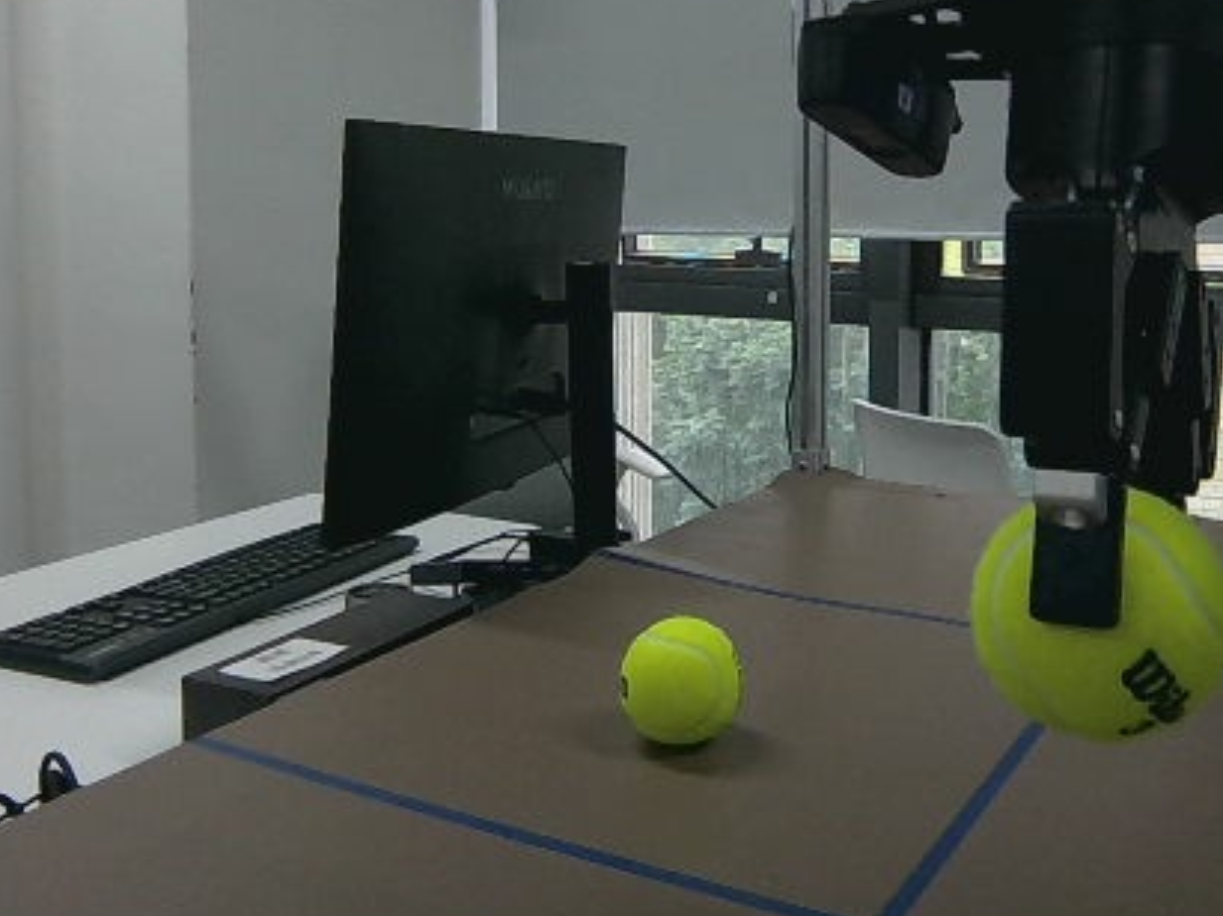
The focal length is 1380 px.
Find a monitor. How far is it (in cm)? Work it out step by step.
Location: (471, 364)
Opposite edges: (469, 505), (491, 130)
Size in the image = sqrt((491 - 469)**2 + (505 - 130)**2) = 376 px
Real size ~ 31.5 cm
Depth = focal length * real size / size in the image = 1380 * 31.5 / 376 = 115.6 cm
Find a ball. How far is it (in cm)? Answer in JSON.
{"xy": [1126, 682], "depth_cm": 35.7}
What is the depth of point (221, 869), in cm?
60.5
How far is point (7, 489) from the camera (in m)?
2.35
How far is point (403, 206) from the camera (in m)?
1.03
